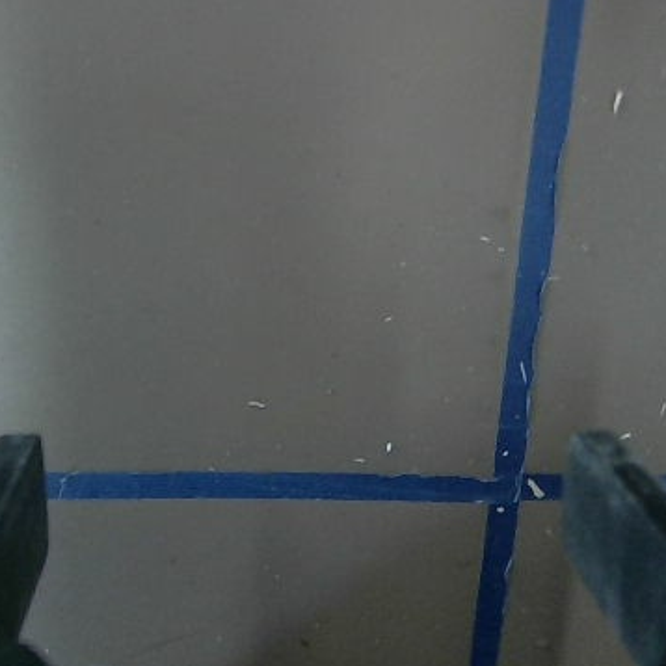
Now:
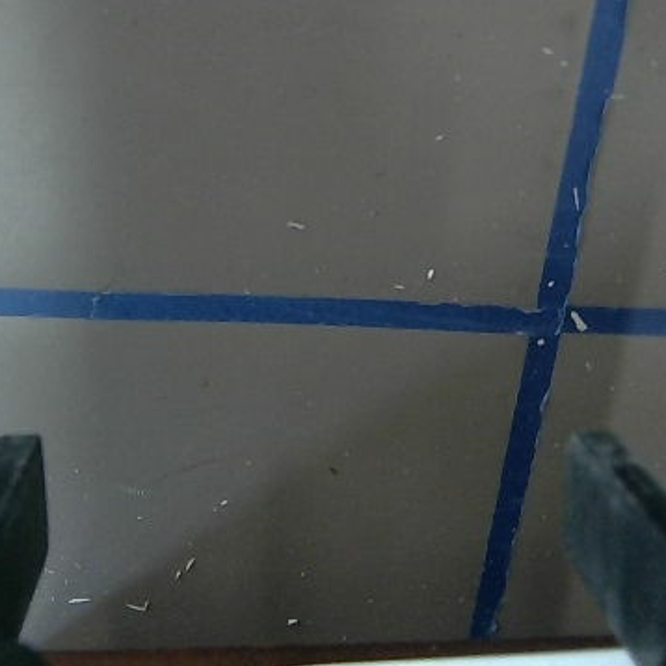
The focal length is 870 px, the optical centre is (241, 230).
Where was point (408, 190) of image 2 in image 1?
[362, 369]
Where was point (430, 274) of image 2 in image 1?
[388, 447]
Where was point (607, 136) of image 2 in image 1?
[547, 314]
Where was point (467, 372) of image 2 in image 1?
[431, 542]
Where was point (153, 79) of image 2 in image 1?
[116, 272]
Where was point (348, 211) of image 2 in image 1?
[306, 389]
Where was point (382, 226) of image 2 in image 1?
[339, 403]
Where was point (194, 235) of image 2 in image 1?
[158, 416]
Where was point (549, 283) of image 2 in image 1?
[504, 453]
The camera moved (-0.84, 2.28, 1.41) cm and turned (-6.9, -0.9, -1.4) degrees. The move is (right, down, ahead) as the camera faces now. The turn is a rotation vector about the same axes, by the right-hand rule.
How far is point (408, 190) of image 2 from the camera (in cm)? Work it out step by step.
Same point in image 1: (362, 369)
Lens distortion: small
Corrected for the turn = (362, 369) rotated by (6.9, 0.9, 1.4) degrees = (372, 266)
Shift in y = 266 − 190 = 76 px
Pixels from centre = 266 − 230 = 36 px
Depth = (focal length × move down − pixels from centre × move ahead) / shift = (870 × 2.28 − 36 × 1.41) / 76 = (1983.6 − 50.76) / 76 = 1932.84 / 76 = 25.4 cm
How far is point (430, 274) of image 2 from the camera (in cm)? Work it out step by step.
Same point in image 1: (388, 447)
Lens distortion: small
Corrected for the turn = (388, 447) rotated by (6.9, 0.9, 1.4) degrees = (395, 342)
Shift in y = 342 − 274 = 68 px
Pixels from centre = 342 − 230 = 112 px
Depth = (focal length × move down − pixels from centre × move ahead) / shift = (870 × 2.28 − 112 × 1.41) / 68 = (1983.6 − 157.92) / 68 = 1825.68 / 68 = 26.8 cm
